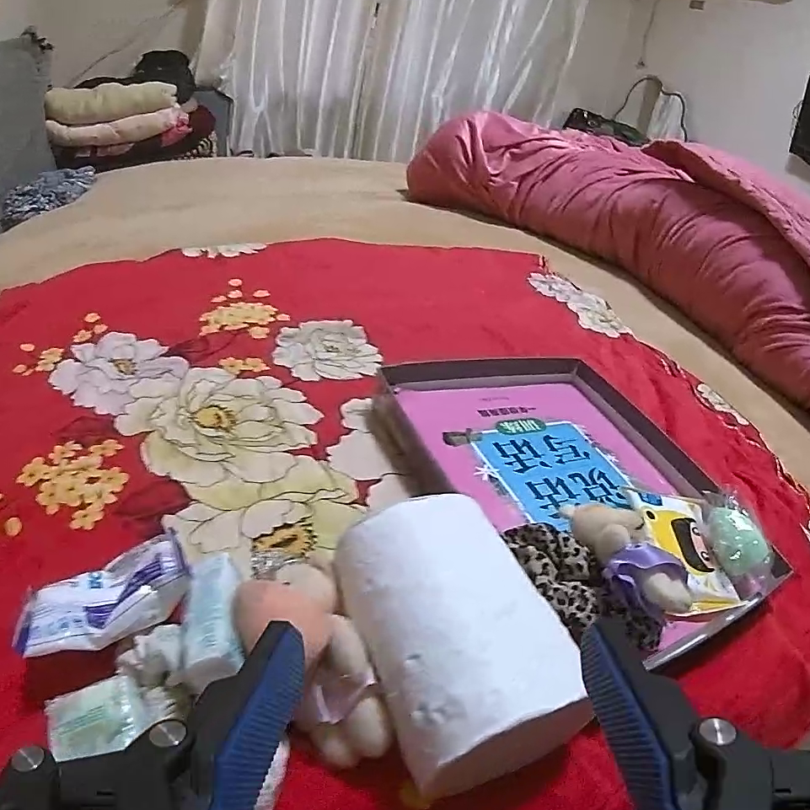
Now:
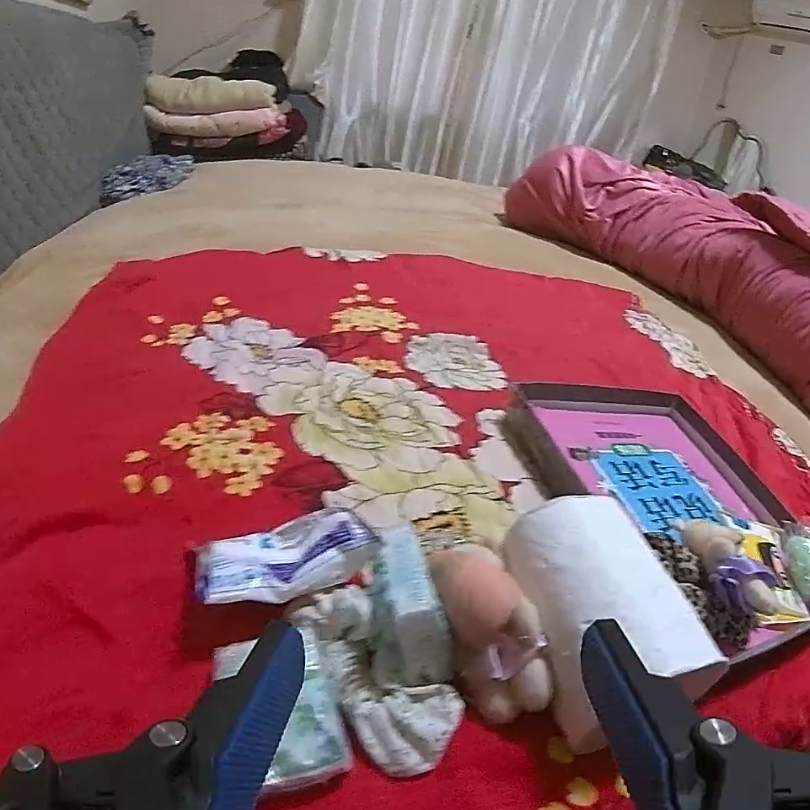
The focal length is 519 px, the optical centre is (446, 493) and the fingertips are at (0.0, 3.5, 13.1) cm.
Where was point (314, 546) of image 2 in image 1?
[128, 585]
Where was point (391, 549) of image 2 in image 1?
[197, 583]
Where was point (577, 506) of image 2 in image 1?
[410, 513]
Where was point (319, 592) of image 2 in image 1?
[137, 634]
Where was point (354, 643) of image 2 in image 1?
[172, 689]
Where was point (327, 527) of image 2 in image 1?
[146, 560]
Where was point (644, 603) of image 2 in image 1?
[483, 631]
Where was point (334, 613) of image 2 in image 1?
[146, 658]
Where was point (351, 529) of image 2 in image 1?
[163, 563]
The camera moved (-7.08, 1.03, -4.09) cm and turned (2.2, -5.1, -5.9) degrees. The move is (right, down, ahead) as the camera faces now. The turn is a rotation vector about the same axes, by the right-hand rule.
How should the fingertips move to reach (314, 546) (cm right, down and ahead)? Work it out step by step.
In image 1: (128, 585)
Lens distortion: too large to triangulate
Depth ≈ 27.0 cm
Right of the camera ≈ -7.1 cm
Down from the camera ≈ 2.8 cm
From the fingertips = (right, down, depth) - fingertips = (-7.1, 2.8, 27.0) - (0.0, 3.5, 13.1) = (-7.1, -0.7, 13.9) cm
Between the fingers? no
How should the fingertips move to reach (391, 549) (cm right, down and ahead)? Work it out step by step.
In image 1: (197, 583)
Lens distortion: too large to triangulate
Depth ≈ 26.8 cm
Right of the camera = (x - centre x) × depth / focal length = (391 - 446) × 26.8 / 519 = -2.8 cm
Down from the camera = (y - centre y) × depth / focal length = (549 - 493) × 26.8 / 519 = 2.9 cm
From the fingertips = (right, down, depth) - fingertips = (-2.8, 2.9, 26.8) - (0.0, 3.5, 13.1) = (-2.8, -0.6, 13.7) cm
Between the fingers? no
